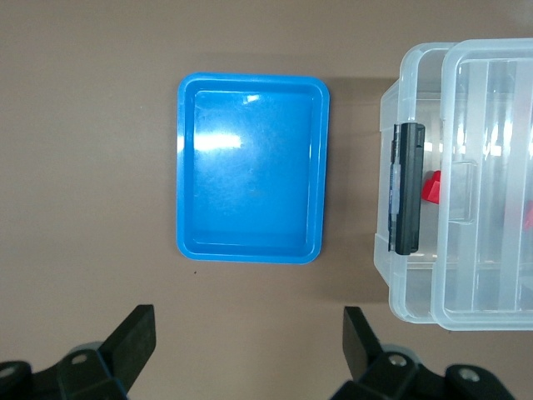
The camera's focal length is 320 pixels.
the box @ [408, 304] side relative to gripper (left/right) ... right
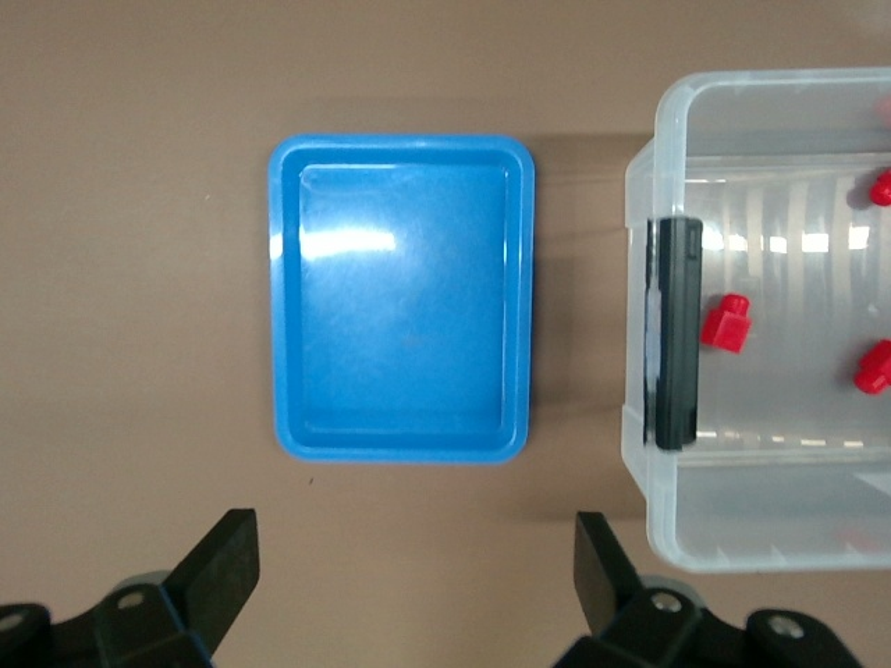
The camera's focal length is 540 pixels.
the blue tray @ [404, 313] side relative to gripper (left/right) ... left
